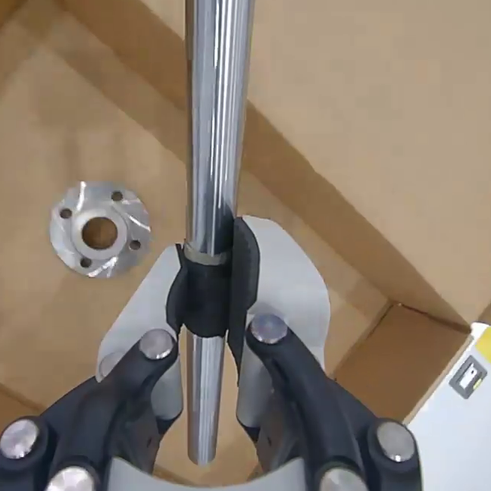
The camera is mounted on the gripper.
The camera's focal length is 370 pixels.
### Is the round metal flange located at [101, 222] narrower than 9 centimeters or not?
A) No B) Yes
B

### Which way must the round metal flange move to be centred horizontally in the photo, right or left?
A) right B) left
A

